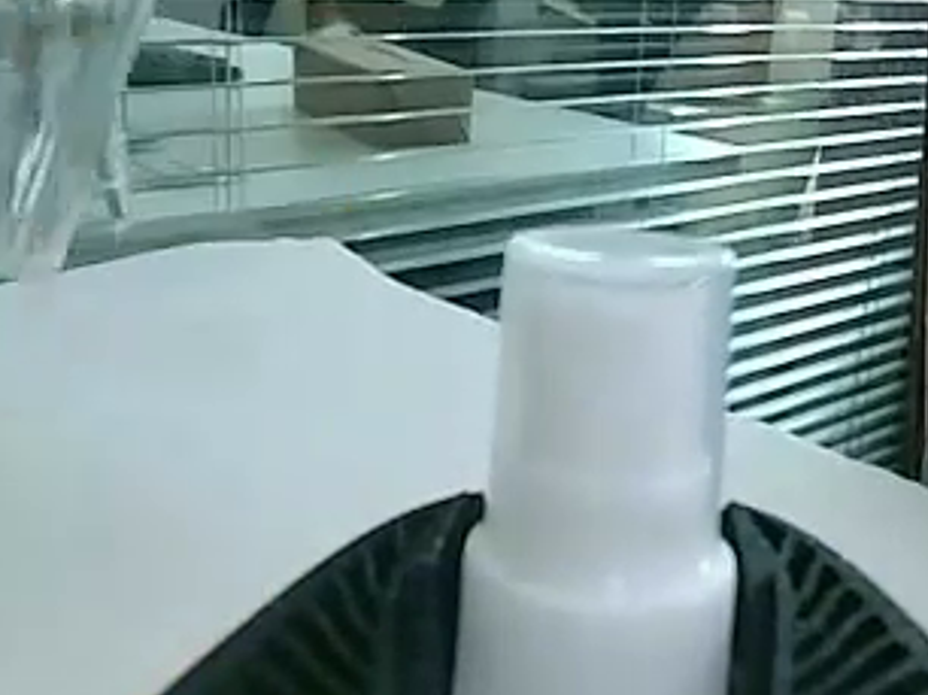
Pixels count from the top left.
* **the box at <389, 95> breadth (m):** 0.06
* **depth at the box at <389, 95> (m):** 0.81
